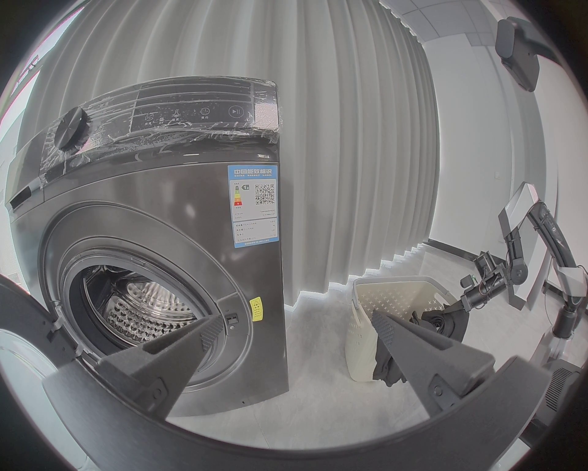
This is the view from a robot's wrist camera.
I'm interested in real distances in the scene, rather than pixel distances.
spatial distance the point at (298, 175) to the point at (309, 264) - 20.4 inches
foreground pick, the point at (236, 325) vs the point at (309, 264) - the point at (236, 325)
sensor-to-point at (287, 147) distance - 24.3 inches
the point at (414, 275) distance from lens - 45.4 inches
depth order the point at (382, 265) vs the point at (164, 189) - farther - the point at (382, 265)
